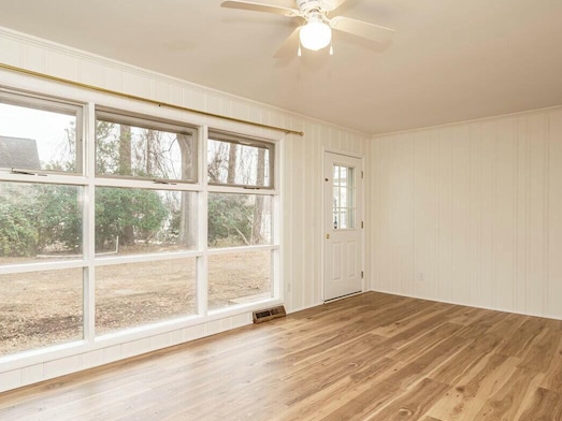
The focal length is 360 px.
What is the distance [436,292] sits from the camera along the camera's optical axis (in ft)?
16.5

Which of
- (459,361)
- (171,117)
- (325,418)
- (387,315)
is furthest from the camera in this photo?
(387,315)

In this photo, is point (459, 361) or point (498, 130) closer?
point (459, 361)

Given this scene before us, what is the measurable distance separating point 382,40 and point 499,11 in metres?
0.77

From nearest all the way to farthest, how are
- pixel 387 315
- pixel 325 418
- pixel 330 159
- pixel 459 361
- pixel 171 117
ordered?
pixel 325 418 → pixel 459 361 → pixel 171 117 → pixel 387 315 → pixel 330 159

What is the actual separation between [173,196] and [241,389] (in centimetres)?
192

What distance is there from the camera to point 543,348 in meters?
3.15

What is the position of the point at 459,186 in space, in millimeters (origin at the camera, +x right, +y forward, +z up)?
(2450, 4855, 327)

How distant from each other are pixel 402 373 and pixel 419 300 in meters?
2.57

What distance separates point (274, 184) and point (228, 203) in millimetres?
690

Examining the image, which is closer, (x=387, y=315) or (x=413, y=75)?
(x=413, y=75)

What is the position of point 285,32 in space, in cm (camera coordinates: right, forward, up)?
(3, 255, 122)

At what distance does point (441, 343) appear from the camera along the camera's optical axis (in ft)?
11.0

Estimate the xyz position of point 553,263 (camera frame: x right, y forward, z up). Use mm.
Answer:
(3219, 4080, -628)

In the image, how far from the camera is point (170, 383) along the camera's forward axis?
260cm

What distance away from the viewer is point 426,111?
4.35 metres

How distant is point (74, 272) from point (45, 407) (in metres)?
1.00

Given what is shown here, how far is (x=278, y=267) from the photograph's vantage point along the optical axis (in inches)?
173

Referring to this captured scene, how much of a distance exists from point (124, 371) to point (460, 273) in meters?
4.21

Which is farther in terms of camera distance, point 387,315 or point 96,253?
point 387,315

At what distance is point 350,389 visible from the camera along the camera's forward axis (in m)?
2.48

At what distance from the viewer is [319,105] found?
423 cm

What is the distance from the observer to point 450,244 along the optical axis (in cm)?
491
